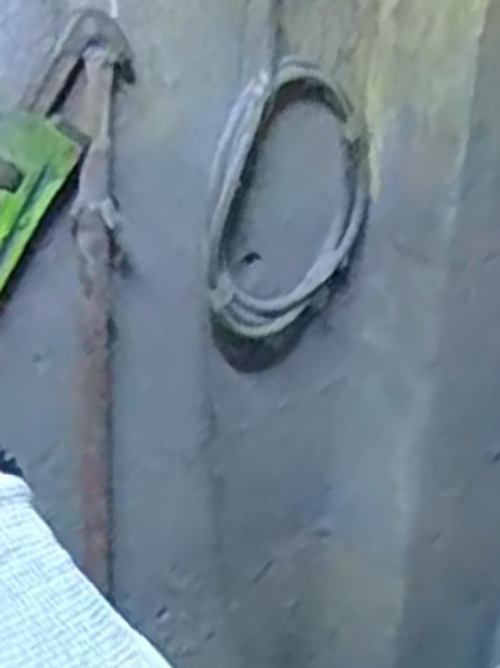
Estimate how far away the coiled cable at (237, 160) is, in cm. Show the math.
Edges: (292, 57), (271, 335)
Actual size ~ 22.6 cm
Size in the image = sqrt((292 - 271)**2 + (335 - 57)**2) = 279 px
Focal length ~ 1200 px
Depth = focal length * actual size / size in the image = 1200 * 22.6 / 279 = 97.2 cm
